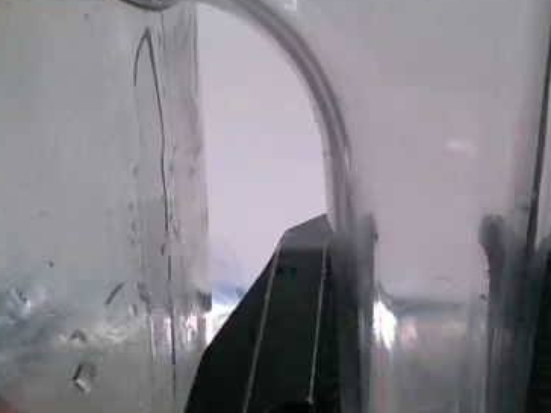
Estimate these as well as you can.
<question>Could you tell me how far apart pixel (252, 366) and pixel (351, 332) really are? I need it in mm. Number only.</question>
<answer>18</answer>
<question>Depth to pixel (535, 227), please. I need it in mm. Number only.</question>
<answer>71</answer>
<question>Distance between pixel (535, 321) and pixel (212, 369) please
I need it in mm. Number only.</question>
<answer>39</answer>
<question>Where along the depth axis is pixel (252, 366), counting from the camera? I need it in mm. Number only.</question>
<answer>62</answer>
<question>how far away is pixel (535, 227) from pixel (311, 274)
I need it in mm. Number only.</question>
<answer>28</answer>
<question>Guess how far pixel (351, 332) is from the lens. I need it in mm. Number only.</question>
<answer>76</answer>
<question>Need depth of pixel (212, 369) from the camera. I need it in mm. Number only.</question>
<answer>62</answer>
